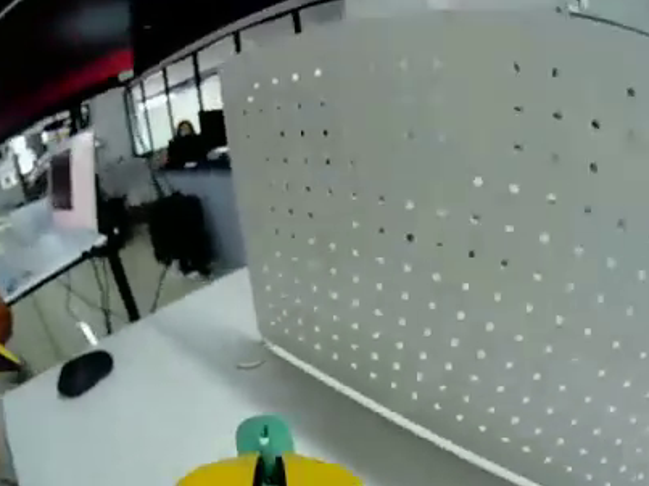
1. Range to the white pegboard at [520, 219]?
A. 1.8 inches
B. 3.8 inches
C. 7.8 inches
C
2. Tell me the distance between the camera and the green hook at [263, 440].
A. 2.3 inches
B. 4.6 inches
B
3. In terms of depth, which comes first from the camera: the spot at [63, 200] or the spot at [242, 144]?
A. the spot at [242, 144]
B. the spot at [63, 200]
A
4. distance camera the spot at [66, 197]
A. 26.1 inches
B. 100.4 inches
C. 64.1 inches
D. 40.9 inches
A
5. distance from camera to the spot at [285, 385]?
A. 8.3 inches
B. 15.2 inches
B
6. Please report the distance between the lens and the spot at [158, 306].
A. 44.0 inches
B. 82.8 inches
B
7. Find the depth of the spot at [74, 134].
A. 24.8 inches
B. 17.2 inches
A
